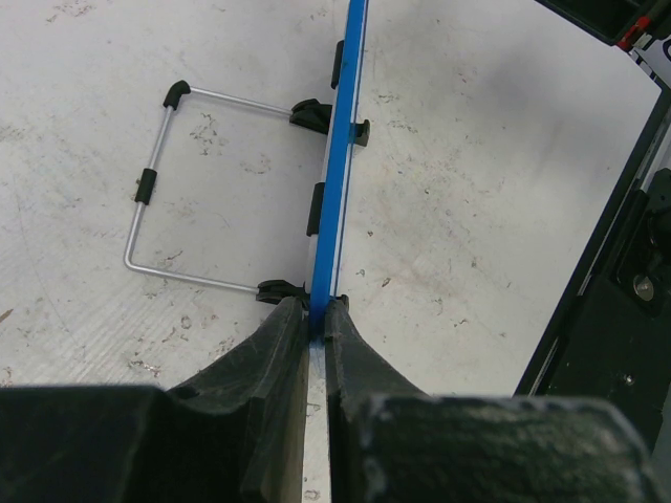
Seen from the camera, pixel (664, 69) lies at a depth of 0.627 metres.
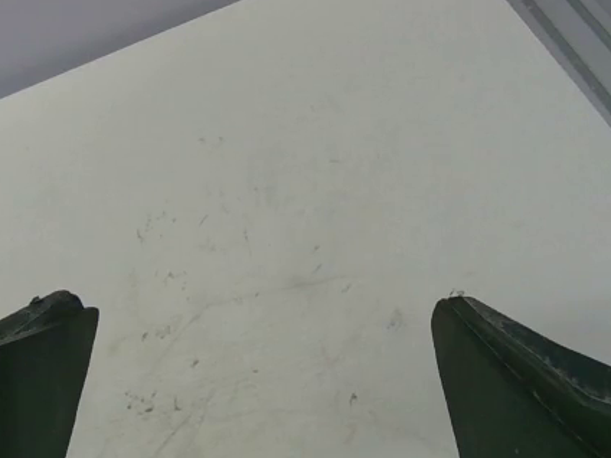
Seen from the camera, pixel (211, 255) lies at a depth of 0.449 metres.
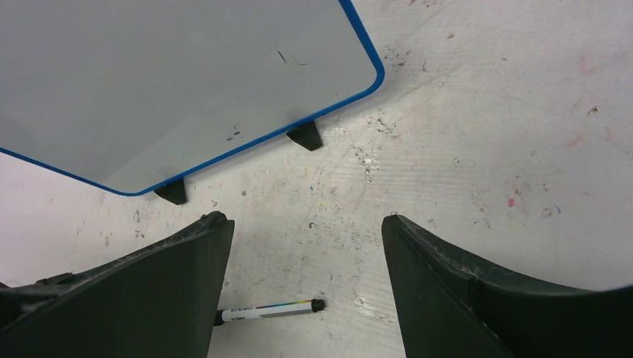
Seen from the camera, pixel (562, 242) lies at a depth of 0.205 metres.
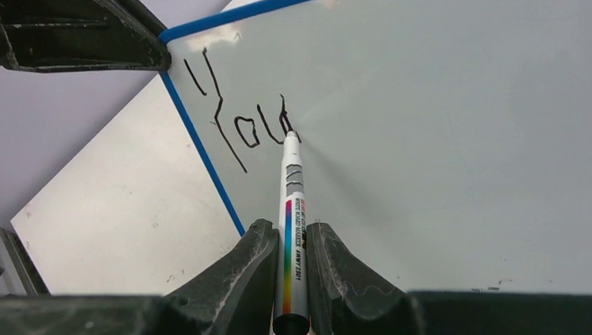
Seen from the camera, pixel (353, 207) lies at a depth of 0.241 metres.
